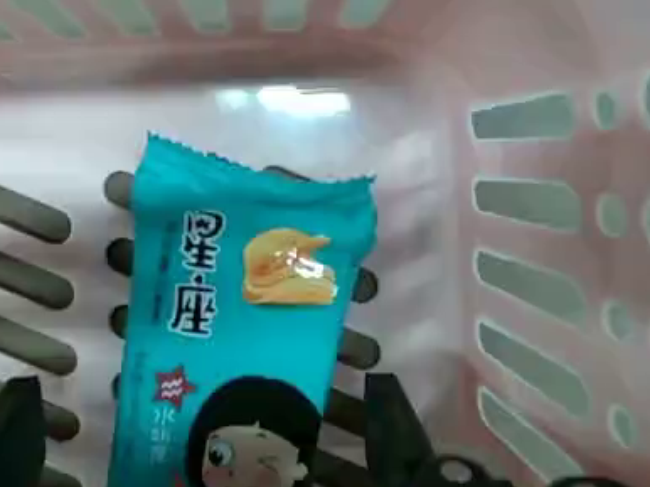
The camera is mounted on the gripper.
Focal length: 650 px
Operator: For the fingertips to meet the teal packet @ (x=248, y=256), what sideways, vertical and forward/back shift is required (mm)? Answer in a sentence.
Robot: The fingertips need to go 9 mm to the right, 35 mm up and 9 mm back.
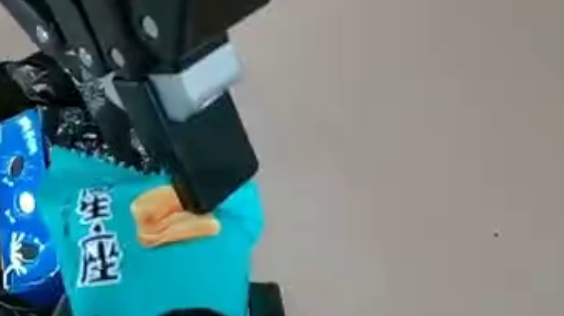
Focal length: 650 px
Operator: For the fingertips to meet the teal packet, what sideways, vertical and forward/back shift is required (mm)? Answer in a sentence.
Robot: The fingertips need to go 3 mm to the left, 18 mm up and 22 mm back.
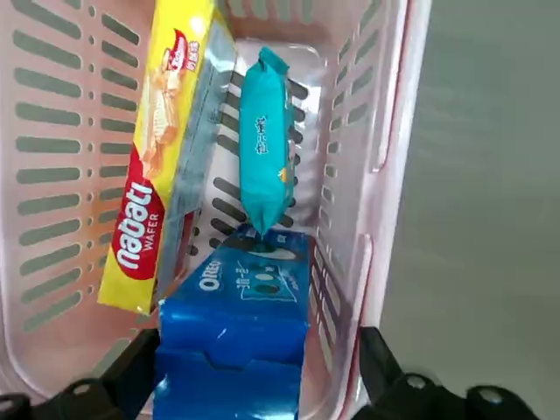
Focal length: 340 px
Operator: For the fingertips to meet the yellow packet @ (x=150, y=219), what sideways, vertical and forward/back shift is required (mm)? Answer in a sentence.
Robot: The fingertips need to go 71 mm to the left, 44 mm up and 55 mm forward.
